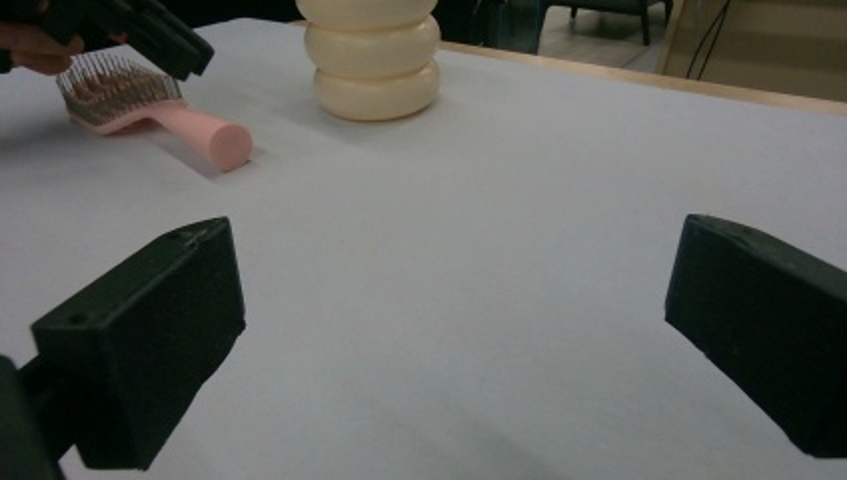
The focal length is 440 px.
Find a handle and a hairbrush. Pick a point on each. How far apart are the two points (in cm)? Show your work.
Handle: pixel (216, 137), depth ≈ 26.4 cm
Hairbrush: pixel (118, 95), depth ≈ 33.3 cm
Offset across the image ≈ 12.0 cm
Depth offset = 33.3 − 26.4 = 6.9 cm
Straight-line distance = √(offset across the image² + depth offset²) = √(12.0² + 6.9²) = 13.8 cm
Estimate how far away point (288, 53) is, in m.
0.502
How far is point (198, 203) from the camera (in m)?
0.254
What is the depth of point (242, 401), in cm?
15.1
